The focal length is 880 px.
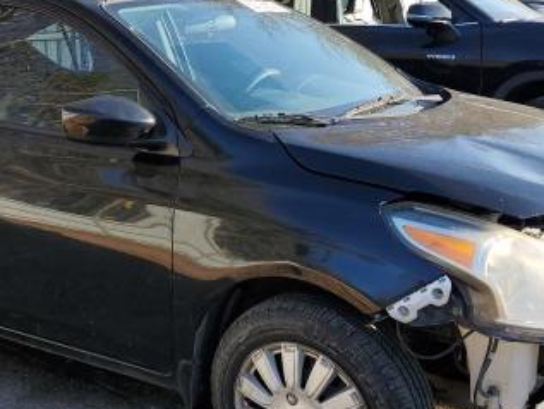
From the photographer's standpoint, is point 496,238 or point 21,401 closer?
point 496,238

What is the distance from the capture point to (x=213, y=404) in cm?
297

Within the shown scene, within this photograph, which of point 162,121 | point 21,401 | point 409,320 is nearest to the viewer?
point 409,320

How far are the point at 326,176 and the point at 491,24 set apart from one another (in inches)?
162

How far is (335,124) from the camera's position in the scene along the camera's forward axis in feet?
10.3

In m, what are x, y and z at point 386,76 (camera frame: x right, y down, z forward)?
(0.52, -0.58, 4.04)

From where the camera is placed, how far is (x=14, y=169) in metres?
3.25

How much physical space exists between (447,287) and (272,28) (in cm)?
174

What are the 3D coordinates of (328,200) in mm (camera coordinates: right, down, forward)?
(167, -13, 2659)

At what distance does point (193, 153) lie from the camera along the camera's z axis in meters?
2.90

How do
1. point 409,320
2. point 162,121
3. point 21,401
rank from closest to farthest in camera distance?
point 409,320 → point 162,121 → point 21,401

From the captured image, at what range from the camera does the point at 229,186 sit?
9.24 ft

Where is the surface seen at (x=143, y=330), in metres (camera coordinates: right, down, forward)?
(-0.45, 0.44, 3.06)

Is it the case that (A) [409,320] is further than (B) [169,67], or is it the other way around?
(B) [169,67]

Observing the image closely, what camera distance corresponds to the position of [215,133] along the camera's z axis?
114 inches

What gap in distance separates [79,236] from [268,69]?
1.00 meters

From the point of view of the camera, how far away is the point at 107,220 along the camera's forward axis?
3.04 metres

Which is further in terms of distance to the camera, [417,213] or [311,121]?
[311,121]

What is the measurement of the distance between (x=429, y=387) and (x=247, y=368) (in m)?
0.56

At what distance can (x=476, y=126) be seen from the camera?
332 centimetres

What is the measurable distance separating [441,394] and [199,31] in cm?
164

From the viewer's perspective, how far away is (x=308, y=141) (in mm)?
2847

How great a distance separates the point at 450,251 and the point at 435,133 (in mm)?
728
